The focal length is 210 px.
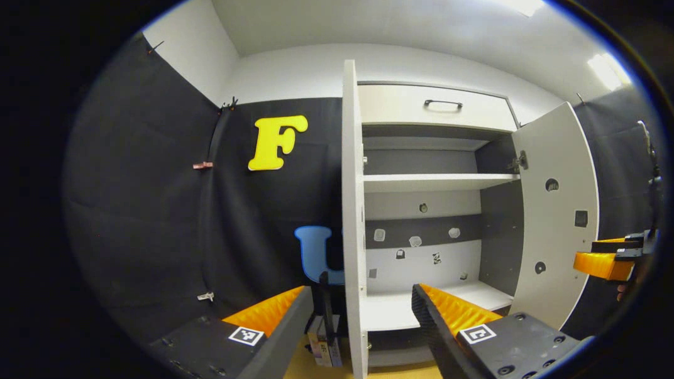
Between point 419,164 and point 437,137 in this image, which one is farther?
point 419,164

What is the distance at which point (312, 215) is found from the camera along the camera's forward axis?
0.184 metres

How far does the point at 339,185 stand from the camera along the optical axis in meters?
0.188

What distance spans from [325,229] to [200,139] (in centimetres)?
18.2

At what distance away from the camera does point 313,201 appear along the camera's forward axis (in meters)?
0.186

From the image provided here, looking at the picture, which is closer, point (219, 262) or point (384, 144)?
point (384, 144)

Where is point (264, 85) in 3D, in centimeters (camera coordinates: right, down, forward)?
(-10.2, -15.6, 22.5)

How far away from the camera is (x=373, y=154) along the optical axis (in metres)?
0.166

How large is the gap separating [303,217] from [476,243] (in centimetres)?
16.2

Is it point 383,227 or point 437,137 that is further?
point 383,227

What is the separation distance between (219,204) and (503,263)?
26.6 cm

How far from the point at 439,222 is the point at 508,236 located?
64 millimetres

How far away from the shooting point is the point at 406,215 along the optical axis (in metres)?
0.160

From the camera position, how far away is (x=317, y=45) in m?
0.237

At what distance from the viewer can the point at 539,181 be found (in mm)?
66

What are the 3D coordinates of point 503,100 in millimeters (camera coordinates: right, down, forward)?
(111, -73, 91)

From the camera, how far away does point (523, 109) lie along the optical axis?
0.174 metres
